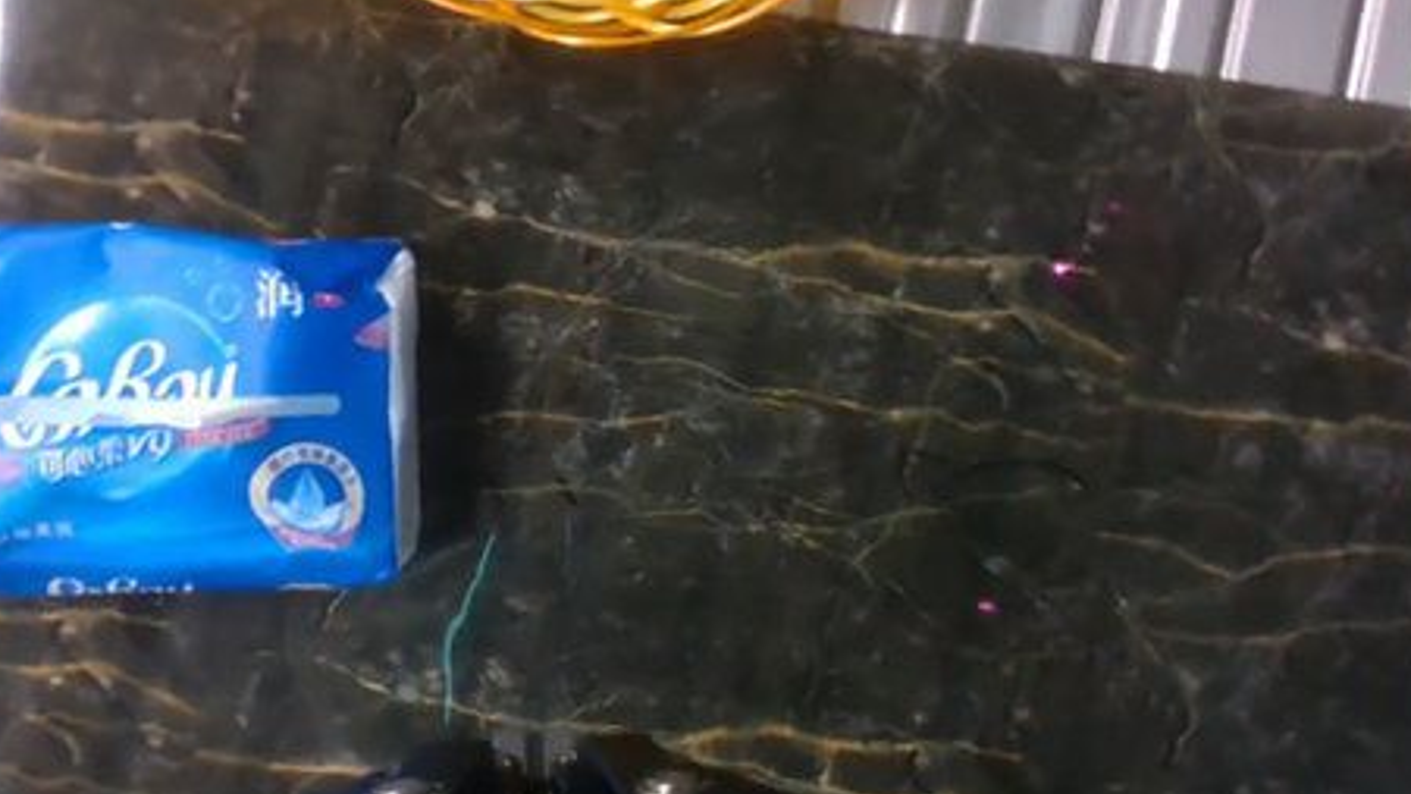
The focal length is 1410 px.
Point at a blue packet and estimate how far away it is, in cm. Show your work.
Position in the image: (145, 378)
Opposite edges: (144, 227), (144, 591)
Apparent size = 591 - 227 = 364 px
Real size: about 10.1 cm
Depth = focal length * real size / apparent size = 1410 * 10.1 / 364 = 39.1 cm
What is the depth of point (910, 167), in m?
0.428
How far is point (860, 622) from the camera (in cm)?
42.8
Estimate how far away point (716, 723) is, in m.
0.428
